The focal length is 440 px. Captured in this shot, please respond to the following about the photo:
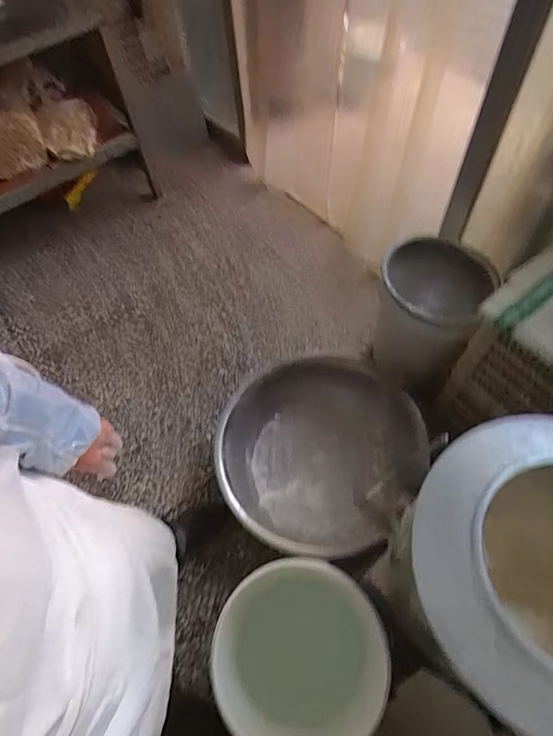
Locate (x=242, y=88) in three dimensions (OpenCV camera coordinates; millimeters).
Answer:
(-183, -1484, 2342)

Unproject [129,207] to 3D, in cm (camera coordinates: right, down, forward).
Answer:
(-66.6, -72.7, 200.3)

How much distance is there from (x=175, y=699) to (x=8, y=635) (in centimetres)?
116.6

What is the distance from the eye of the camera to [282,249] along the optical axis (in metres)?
1.922

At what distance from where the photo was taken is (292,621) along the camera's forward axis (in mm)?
824

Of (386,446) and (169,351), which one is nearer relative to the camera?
(386,446)

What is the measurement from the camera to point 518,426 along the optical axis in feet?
1.935

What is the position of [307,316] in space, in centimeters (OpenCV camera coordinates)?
(12.2, -20.4, 176.7)

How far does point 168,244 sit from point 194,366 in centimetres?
59.6

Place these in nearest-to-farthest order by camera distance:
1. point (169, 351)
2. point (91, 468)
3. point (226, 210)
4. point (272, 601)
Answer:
point (91, 468) < point (272, 601) < point (169, 351) < point (226, 210)

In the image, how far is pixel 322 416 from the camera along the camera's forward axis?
1.439 meters

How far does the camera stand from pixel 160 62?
6.893ft

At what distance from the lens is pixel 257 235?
6.566 feet

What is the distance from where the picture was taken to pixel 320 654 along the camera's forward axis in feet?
2.594

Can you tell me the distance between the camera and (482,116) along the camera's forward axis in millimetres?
1297

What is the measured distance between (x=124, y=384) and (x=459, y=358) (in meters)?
1.106

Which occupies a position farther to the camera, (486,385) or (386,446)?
(386,446)

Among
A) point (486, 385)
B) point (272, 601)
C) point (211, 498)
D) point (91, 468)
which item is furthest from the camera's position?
point (211, 498)

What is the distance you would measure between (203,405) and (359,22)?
1723 millimetres

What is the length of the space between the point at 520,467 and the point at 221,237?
1.738 meters

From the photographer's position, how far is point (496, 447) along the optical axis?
0.575m

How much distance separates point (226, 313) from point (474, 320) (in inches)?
36.33

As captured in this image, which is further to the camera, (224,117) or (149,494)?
(224,117)
